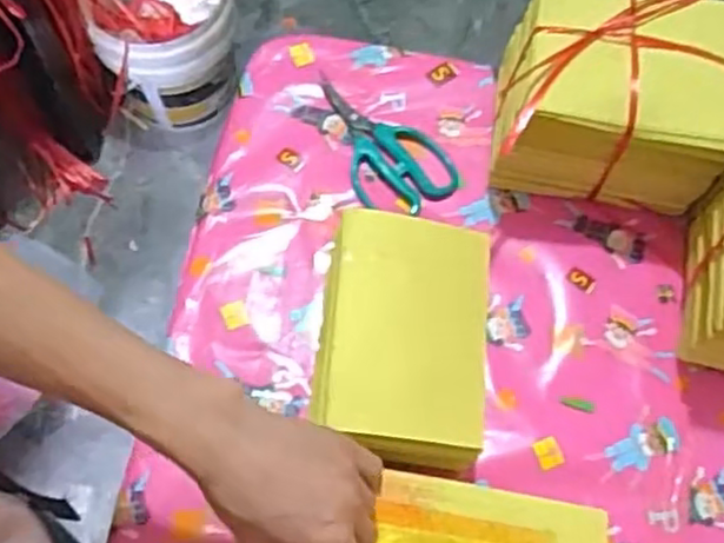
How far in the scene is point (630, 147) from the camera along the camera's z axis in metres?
0.583

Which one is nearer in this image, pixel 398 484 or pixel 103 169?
pixel 398 484

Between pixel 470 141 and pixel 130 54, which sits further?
pixel 130 54

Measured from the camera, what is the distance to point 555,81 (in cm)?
56.5

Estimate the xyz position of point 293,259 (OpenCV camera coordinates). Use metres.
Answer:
(-0.054, -0.009, 0.647)

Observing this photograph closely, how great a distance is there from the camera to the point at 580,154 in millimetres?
603

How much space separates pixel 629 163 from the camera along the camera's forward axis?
60.3 centimetres

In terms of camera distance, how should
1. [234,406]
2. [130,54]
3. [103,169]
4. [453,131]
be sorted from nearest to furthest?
[234,406] → [453,131] → [130,54] → [103,169]

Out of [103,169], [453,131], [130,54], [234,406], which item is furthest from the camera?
[103,169]

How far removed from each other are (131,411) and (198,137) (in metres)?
1.183

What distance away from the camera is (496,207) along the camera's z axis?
26.26 inches

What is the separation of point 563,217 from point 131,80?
3.057ft

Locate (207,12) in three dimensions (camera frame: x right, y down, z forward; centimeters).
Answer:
(-25.0, -41.9, 131.5)

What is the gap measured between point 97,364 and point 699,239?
0.457 metres

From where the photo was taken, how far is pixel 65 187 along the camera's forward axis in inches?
58.49

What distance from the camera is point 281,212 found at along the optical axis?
0.656 m

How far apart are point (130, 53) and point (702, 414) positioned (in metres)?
1.032

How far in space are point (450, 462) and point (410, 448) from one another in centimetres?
3.7

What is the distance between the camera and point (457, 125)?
2.263ft

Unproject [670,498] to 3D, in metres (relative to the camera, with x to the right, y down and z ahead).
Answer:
(0.225, 0.166, 0.590)

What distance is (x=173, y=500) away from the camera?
1.886ft

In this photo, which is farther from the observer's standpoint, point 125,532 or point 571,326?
point 571,326

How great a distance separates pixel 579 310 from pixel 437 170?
16.2cm
